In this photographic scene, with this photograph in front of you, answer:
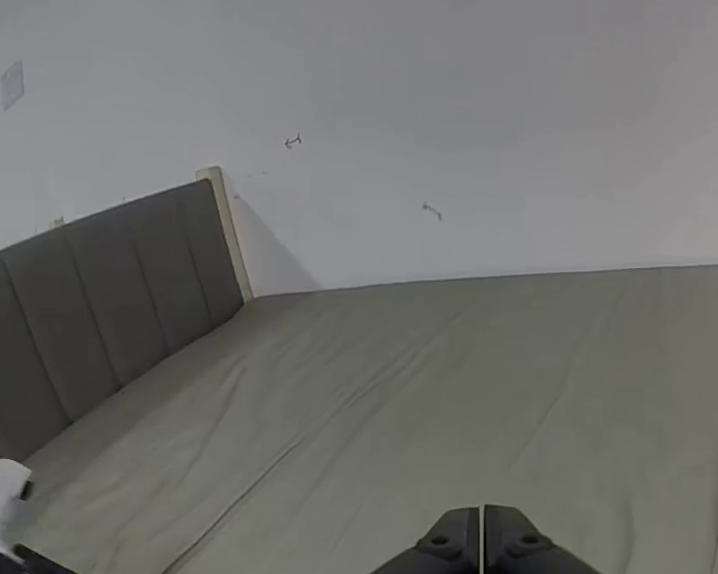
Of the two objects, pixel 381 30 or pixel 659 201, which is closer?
pixel 659 201

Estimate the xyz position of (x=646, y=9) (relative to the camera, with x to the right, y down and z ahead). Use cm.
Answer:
(54.4, -58.0, 77.2)

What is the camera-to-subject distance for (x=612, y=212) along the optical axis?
94.6cm

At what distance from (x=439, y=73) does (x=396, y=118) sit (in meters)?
0.14

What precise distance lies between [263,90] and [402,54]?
390 millimetres

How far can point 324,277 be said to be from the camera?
1.32m

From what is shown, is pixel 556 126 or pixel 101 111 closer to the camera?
pixel 556 126

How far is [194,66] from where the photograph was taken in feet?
4.22

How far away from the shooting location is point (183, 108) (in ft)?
4.43

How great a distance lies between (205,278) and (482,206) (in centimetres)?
72.5

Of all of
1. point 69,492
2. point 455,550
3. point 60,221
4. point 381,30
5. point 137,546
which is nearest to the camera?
point 455,550

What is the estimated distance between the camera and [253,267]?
142.4cm

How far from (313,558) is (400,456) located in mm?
166

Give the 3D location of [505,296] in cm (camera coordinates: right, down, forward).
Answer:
(29.3, 1.9, 95.5)

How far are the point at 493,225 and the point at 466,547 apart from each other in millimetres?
1048

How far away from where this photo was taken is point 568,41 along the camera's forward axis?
869 millimetres

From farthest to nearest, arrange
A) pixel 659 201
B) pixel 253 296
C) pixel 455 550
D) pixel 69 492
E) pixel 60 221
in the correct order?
1. pixel 60 221
2. pixel 253 296
3. pixel 659 201
4. pixel 69 492
5. pixel 455 550

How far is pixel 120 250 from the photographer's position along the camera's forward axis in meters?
1.04

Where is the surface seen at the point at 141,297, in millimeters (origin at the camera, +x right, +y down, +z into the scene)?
(-503, 20, 1077)

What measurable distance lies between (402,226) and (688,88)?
0.72 metres

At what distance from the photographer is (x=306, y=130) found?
1.20 meters

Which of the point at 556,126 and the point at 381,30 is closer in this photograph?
the point at 556,126

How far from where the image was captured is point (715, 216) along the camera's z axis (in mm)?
843
